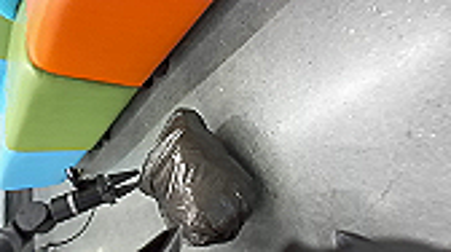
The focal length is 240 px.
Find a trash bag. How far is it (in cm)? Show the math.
Pixel: (199, 186)
Edges: (158, 139), (237, 234)
Size in pixels = sqrt((237 - 158)^2 + (234 - 139)^2) = 124 px
Actual size ≈ 28.9 cm
Distance = focal length * actual size / size in pixels = 240 * 28.9 / 124 = 55.9 cm
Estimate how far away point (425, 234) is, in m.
0.417
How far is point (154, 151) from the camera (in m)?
0.613
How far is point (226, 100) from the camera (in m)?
0.754
